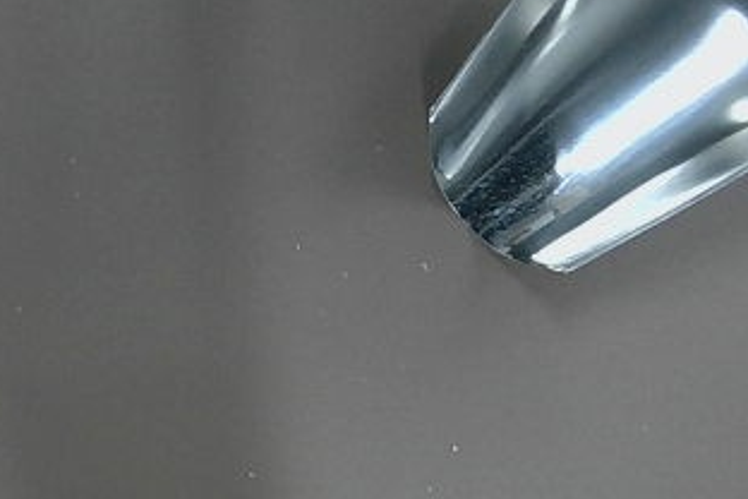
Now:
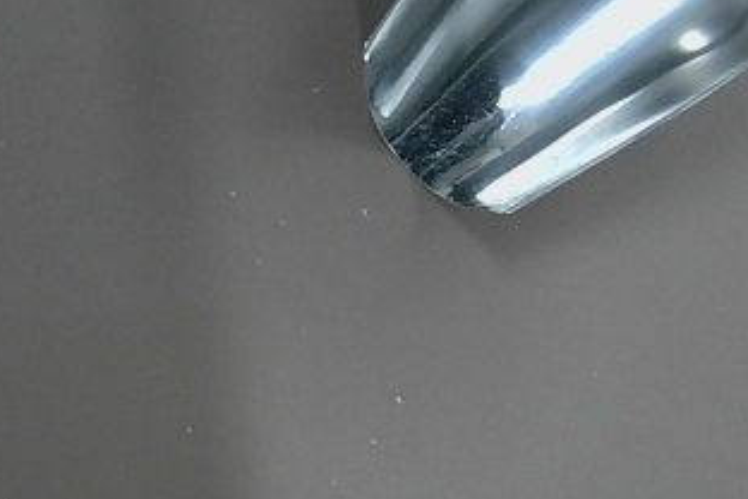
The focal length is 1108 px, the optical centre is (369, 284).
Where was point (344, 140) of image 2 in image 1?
[406, 198]
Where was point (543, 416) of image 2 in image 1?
[594, 467]
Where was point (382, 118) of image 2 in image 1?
[445, 179]
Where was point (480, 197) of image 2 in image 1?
[537, 257]
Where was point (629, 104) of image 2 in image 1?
[684, 169]
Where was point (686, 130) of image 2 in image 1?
[738, 193]
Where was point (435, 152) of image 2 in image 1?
[494, 210]
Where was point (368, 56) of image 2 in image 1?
[432, 119]
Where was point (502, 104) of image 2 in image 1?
[558, 169]
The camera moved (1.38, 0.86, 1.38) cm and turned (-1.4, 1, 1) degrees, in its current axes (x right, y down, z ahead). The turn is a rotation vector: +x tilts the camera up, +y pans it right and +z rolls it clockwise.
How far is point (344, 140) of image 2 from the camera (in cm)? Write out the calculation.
In image 1: (406, 198)
Lens distortion: small
With the camera's turn undone = (406, 198) rotated by (1.4, -1, -1) degrees = (385, 170)
Parallax in x = 385 − 344 = 41 px
Pixels from centre = 385 − 369 = 16 px
Depth = (focal length × move right − pixels from centre × move ahead) / parallax = (1108 × 1.38 − 16 × 1.38) / 41 = (1529.04 − 22.08) / 41 = 1506.96 / 41 = 36.8 cm
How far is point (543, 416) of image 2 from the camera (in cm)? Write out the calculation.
In image 1: (594, 467)
Lens distortion: small
With the camera's turn undone = (594, 467) rotated by (1.4, -1, -1) degrees = (576, 435)
Parallax in x = 576 − 543 = 33 px
Pixels from centre = 576 − 369 = 207 px
Depth = (focal length × move right − pixels from centre × move ahead) / parallax = (1108 × 1.38 − 207 × 1.38) / 33 = (1529.04 − 285.66) / 33 = 1243.38 / 33 = 37.7 cm
